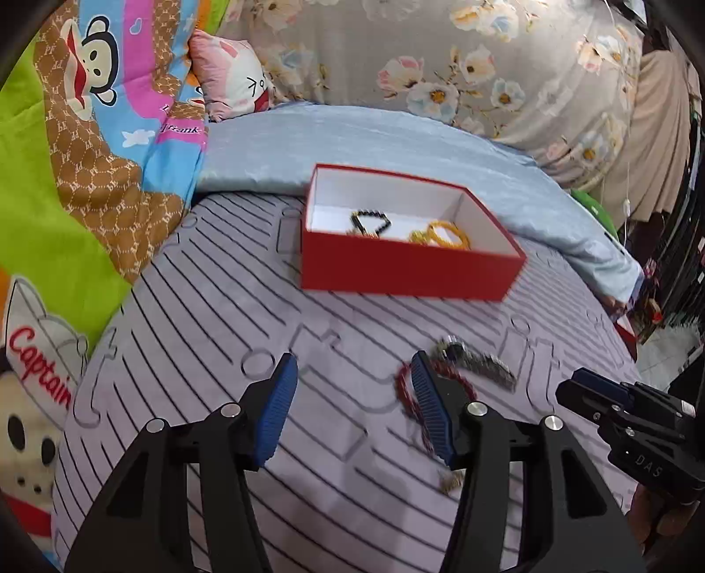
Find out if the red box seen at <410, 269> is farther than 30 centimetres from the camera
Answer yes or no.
No.
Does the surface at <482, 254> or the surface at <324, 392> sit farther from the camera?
The surface at <482, 254>.
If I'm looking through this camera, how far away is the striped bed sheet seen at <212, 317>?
21.1 centimetres.
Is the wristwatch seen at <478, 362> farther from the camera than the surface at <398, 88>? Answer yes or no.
No.
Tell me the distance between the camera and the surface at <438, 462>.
15.3 centimetres.
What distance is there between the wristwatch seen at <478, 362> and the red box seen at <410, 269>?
10.4 centimetres.
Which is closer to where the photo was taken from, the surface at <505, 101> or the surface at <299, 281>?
The surface at <299, 281>.
